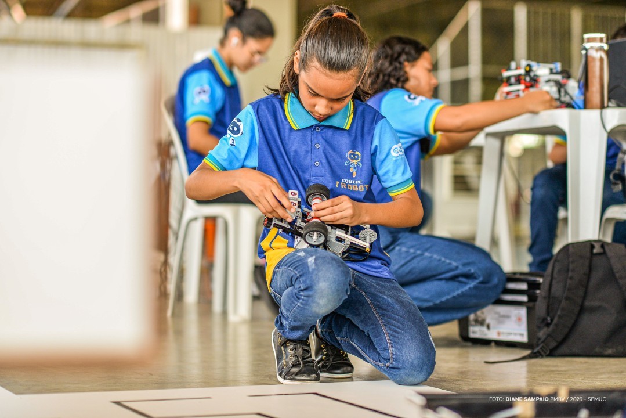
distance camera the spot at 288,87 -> about 2.67 m
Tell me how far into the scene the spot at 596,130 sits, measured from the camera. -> about 3.16 m
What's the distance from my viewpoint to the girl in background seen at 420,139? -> about 3.27 m
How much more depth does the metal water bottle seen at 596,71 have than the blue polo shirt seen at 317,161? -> about 0.67 m
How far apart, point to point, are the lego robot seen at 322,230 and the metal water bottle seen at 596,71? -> about 1.22 m
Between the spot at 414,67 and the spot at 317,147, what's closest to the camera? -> the spot at 317,147
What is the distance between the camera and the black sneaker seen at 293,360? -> about 2.58 m
